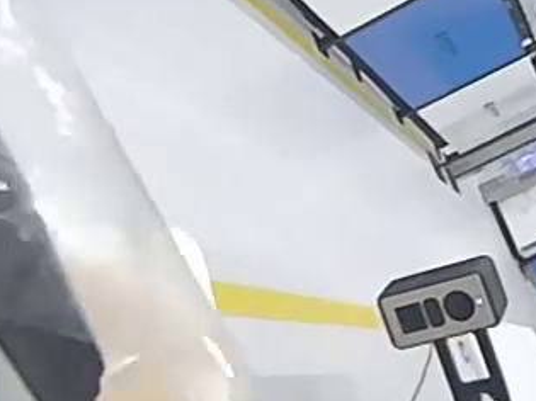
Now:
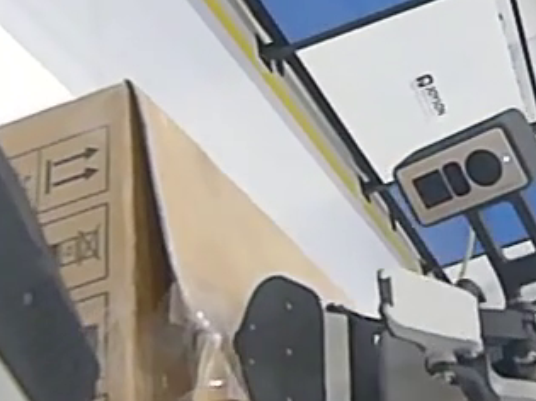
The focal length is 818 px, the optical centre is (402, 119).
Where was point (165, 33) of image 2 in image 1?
out of view
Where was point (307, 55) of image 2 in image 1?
out of view
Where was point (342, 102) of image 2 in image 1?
out of view
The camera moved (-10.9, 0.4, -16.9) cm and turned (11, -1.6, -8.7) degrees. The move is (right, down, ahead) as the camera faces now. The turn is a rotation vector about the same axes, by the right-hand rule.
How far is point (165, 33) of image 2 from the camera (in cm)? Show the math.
In image 1: out of view, so can't triangulate
Estimated depth ≈ 252.5 cm
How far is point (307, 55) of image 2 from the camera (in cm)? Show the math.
In image 1: out of view, so can't triangulate
Estimated depth ≈ 355.4 cm
